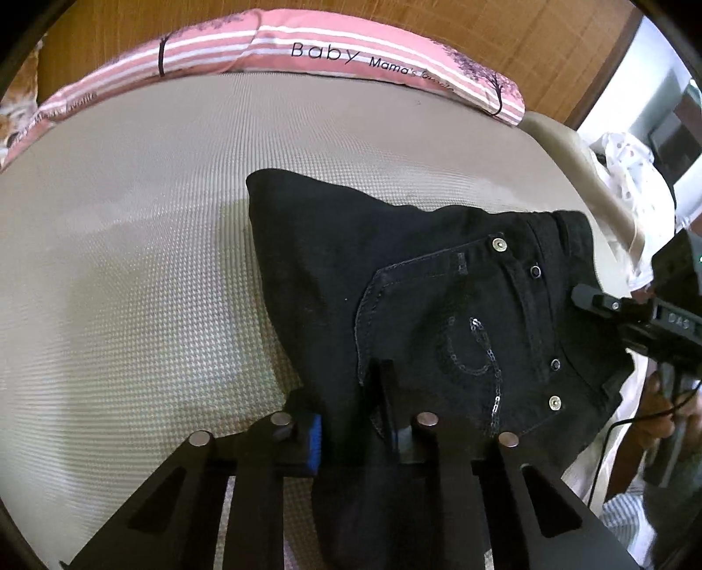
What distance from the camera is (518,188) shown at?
0.289 metres

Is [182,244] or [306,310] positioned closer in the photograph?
[306,310]

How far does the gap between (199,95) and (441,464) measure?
1.258 ft

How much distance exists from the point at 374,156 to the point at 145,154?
215 mm

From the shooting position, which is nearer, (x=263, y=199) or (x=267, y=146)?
(x=263, y=199)

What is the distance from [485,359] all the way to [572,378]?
8.5 centimetres

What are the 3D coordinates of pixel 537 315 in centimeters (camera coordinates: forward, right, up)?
(14.7, 12.2, -1.2)

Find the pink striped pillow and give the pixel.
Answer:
[333, 48]

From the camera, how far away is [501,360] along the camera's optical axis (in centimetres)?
13.4

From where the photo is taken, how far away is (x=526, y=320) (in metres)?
0.144

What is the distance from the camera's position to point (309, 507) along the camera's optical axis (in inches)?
3.99

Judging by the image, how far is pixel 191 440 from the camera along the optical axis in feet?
0.210

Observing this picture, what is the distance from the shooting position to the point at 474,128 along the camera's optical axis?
34.1 centimetres

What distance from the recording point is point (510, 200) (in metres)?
0.265

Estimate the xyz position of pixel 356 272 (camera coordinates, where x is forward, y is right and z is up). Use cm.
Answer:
(12.9, 0.2, 1.1)

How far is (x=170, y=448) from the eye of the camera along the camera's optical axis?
0.096 meters

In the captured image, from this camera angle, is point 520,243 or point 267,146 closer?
point 520,243

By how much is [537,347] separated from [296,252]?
0.154 m
